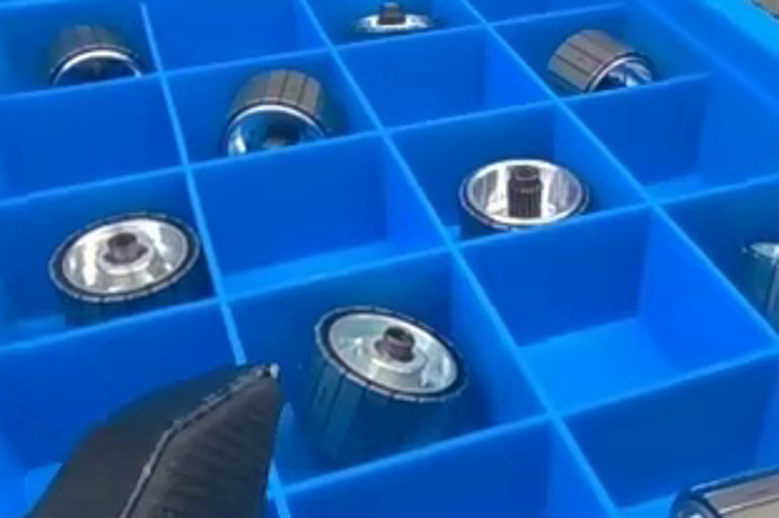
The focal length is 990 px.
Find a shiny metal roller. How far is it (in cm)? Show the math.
Pixel: (589, 61)
Edges: (548, 65), (643, 53)
Size in pixels = sqrt((643 - 548)^2 + (65 - 53)^2) = 96 px
Actual size: about 3.2 cm
Depth = focal length * actual size / size in pixels = 990 * 3.2 / 96 = 33.0 cm
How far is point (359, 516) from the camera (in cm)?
18.8
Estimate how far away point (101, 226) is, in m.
0.246
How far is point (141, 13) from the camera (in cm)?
32.8
